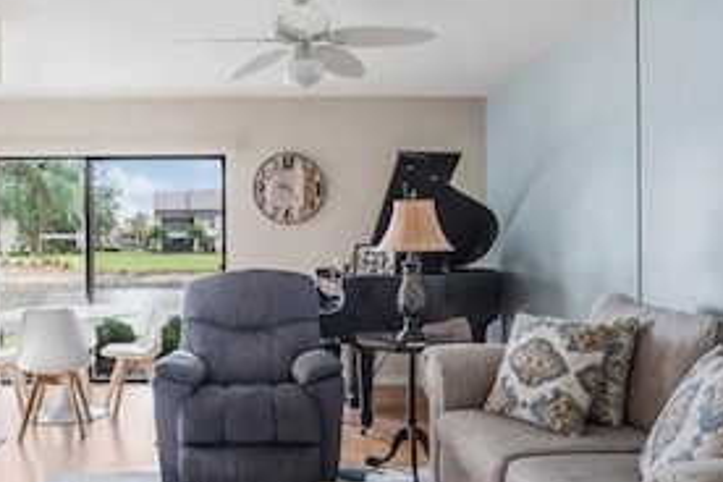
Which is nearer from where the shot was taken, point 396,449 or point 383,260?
point 396,449

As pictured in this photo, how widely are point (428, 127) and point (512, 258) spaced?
1.34 meters

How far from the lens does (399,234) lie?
412 cm

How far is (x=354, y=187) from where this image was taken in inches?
255

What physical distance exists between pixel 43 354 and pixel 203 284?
1271 millimetres

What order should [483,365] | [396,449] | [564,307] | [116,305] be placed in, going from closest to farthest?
1. [483,365]
2. [396,449]
3. [564,307]
4. [116,305]

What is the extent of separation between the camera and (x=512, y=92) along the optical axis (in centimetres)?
598

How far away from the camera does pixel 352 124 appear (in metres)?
6.47

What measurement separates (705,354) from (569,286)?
2.25m

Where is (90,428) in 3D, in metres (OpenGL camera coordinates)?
(-1.75, -1.20, -4.86)

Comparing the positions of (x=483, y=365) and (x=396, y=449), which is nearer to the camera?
(x=483, y=365)

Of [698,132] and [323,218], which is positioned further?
[323,218]

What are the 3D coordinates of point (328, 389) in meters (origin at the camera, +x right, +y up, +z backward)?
(-0.17, -0.70, -3.68)

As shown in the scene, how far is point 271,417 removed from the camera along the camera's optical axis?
11.7 feet

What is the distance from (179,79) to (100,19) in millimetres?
1518

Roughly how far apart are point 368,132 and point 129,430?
3073 mm

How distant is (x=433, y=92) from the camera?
21.0 feet

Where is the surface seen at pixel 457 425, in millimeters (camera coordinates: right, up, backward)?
(367, -741, -3197)

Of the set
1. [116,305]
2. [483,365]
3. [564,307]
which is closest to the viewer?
[483,365]

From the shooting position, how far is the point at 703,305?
3.51m

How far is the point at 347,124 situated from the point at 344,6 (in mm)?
2409

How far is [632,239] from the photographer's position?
4162mm

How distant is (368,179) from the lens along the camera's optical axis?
6475mm
